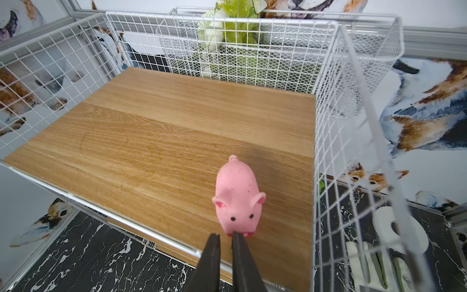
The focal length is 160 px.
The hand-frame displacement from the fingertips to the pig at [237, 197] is one centimetre to the right, two centimetres up and one centimetre forward.
